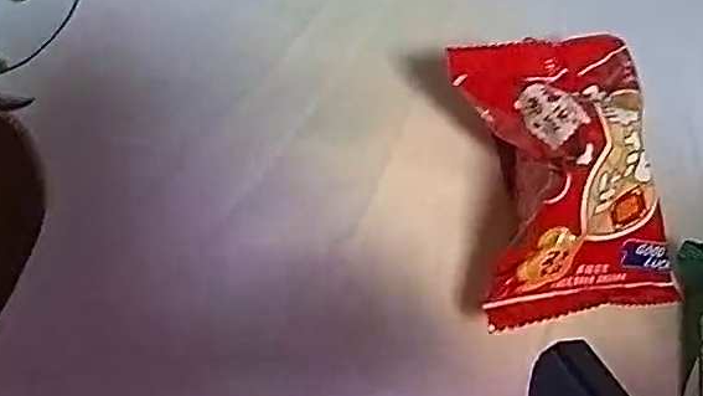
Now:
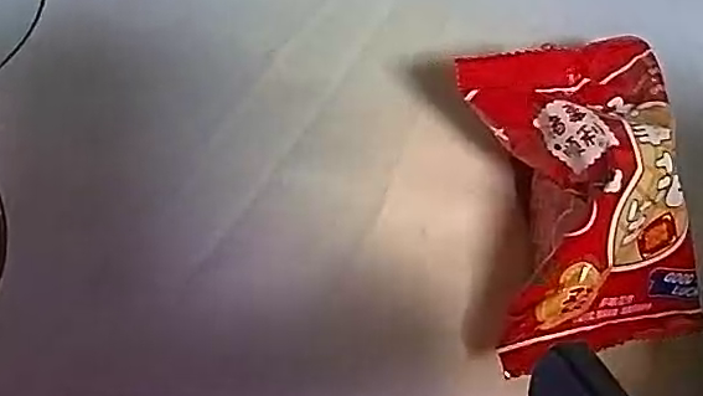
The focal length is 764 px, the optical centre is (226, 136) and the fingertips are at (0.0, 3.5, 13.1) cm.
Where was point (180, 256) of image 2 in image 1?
[199, 219]
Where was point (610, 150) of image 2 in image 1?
[582, 128]
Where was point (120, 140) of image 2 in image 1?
[149, 116]
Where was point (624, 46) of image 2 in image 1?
[601, 43]
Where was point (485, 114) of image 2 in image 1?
[472, 97]
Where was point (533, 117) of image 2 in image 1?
[515, 99]
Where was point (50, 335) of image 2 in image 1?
[83, 284]
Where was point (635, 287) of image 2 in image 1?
[609, 257]
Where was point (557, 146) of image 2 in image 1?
[535, 124]
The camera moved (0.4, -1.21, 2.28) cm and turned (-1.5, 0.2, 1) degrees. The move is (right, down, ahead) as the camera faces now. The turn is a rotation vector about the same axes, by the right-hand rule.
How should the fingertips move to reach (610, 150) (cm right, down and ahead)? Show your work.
Same point in image 1: (582, 128)
Lens distortion: too large to triangulate
Estimated depth ≈ 15.7 cm
Right of the camera ≈ 8.7 cm
Down from the camera ≈ 0.3 cm
Offset = (right, down, depth) - fingertips = (8.7, 0.3, 15.7) - (0.0, 3.5, 13.1) = (8.7, -3.2, 2.6) cm
If I closed now, would that point be between the fingertips? no
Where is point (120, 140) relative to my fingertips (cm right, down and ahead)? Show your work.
Same point in image 1: (149, 116)
Lens distortion: small
Corrected for the turn = (149, 116) rotated by (1.5, -0.2, -1) degrees = (146, 97)
Shift in y = 97 - 140 = -43 px
Pixels from centre = 97 - 136 = -39 px
Depth = (focal length × move down - pixels from centre × move ahead) / shift = (764 × (-1.21) - (-39) × 2.28) / (-43) = (-924.44 - (-88.92)) / (-43) = -835.52 / (-43) = 19.4 cm
Right of the camera = (x - centre x) × depth / focal length = (120 - 226) × 19.4 / 764 = -2.7 cm
Down from the camera = (y - centre y) × depth / focal length = (140 - 136) × 19.4 / 764 = 0.1 cm
Offset = (right, down, depth) - fingertips = (-2.7, 0.1, 19.4) - (0.0, 3.5, 13.1) = (-2.7, -3.4, 6.3) cm
If I closed now, would that point be between the fingertips? no
